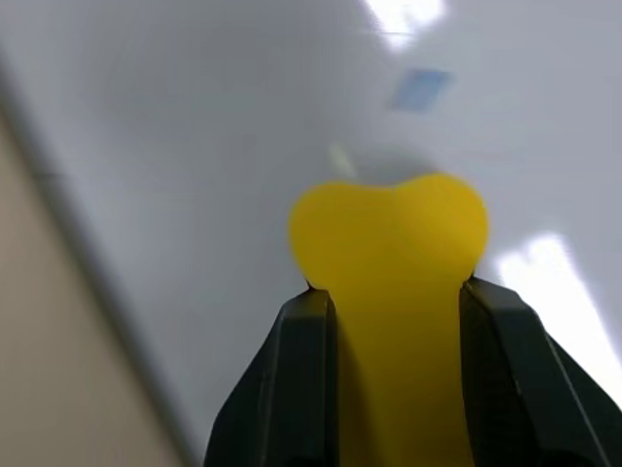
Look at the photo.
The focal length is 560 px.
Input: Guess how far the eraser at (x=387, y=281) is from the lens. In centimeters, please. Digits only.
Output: 9
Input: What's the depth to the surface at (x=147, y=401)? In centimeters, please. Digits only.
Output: 13
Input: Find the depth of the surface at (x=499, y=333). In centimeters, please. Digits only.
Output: 7
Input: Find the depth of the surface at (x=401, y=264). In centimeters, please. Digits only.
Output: 9
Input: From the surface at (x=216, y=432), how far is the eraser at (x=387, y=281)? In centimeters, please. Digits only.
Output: 4
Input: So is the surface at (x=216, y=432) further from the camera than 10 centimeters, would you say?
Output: No.
